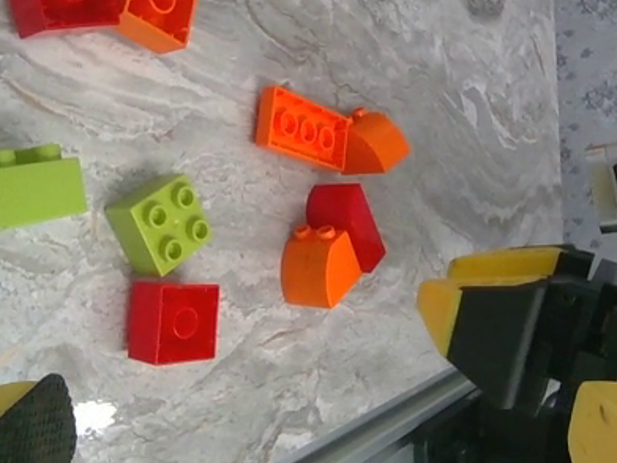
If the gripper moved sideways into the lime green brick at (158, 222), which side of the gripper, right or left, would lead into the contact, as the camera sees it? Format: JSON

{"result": "left"}

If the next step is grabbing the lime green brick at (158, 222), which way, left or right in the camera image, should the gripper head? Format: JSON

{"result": "left"}

